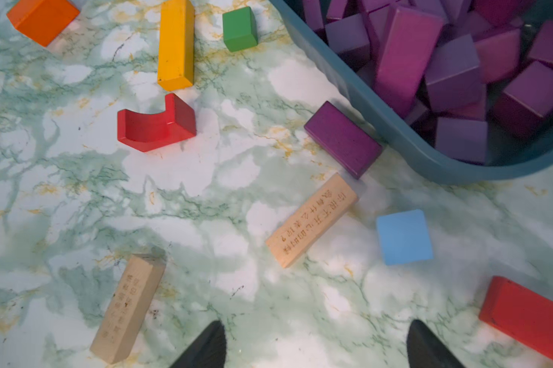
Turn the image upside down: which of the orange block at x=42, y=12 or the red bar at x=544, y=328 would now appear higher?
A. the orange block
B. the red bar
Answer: B
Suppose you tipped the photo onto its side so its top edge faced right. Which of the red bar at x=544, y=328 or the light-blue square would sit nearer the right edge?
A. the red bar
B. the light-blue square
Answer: B
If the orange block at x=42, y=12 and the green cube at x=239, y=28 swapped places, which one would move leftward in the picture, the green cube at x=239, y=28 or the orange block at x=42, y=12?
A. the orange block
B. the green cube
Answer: B
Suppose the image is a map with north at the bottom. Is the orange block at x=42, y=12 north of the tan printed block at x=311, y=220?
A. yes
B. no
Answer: B
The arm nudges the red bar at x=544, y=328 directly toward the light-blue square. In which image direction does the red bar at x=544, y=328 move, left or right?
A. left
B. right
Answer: A
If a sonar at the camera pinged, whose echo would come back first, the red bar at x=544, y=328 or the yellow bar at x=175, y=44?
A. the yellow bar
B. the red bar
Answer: B
